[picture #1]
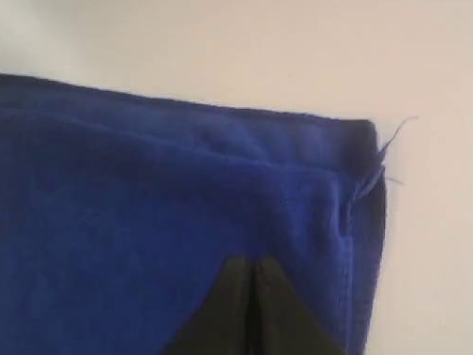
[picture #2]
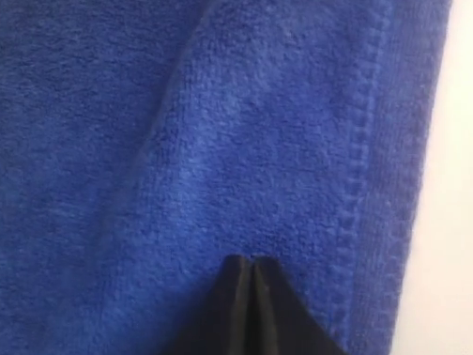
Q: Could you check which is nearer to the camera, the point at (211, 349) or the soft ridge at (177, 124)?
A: point at (211, 349)
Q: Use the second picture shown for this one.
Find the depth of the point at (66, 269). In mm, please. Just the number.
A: 123
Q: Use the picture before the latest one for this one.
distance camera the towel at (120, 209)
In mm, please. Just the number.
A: 265
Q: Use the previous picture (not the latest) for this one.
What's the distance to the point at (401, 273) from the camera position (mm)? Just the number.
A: 221
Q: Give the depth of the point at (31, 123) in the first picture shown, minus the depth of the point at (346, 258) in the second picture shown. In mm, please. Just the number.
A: 186
